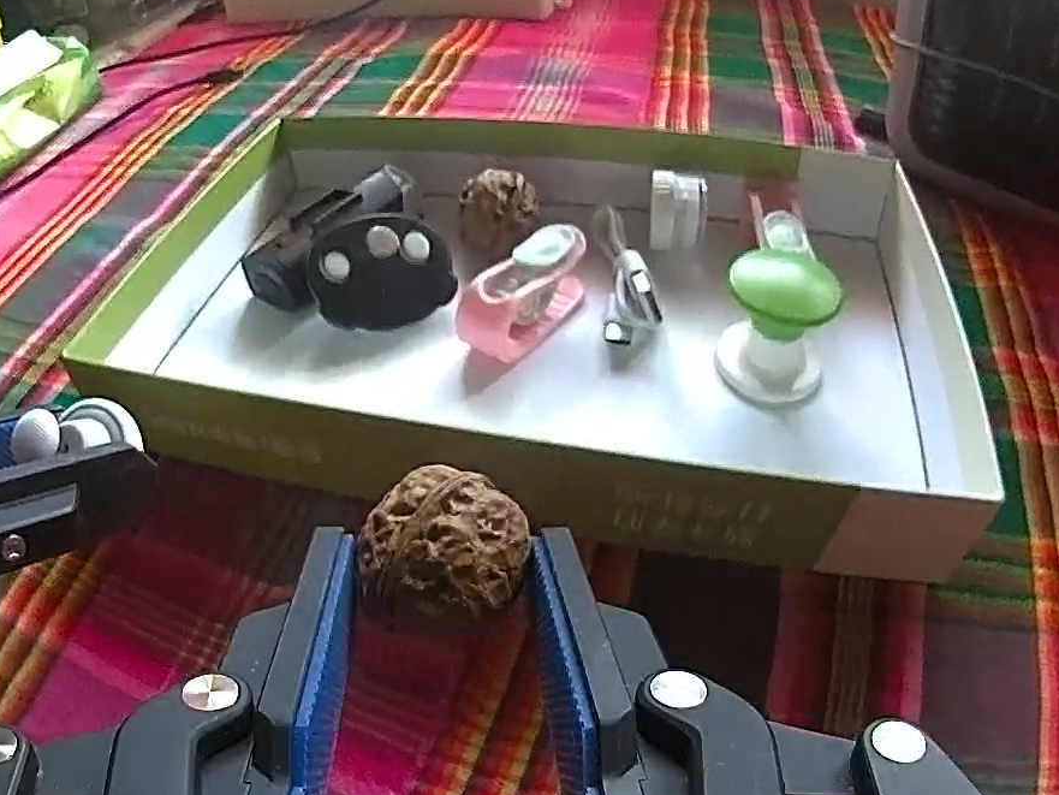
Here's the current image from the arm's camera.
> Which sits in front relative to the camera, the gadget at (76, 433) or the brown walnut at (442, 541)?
the brown walnut
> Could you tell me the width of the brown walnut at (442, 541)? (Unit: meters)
0.027 m
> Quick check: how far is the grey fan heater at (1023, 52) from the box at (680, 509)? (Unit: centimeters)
23.3 cm
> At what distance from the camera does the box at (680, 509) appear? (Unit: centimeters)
15.3 cm
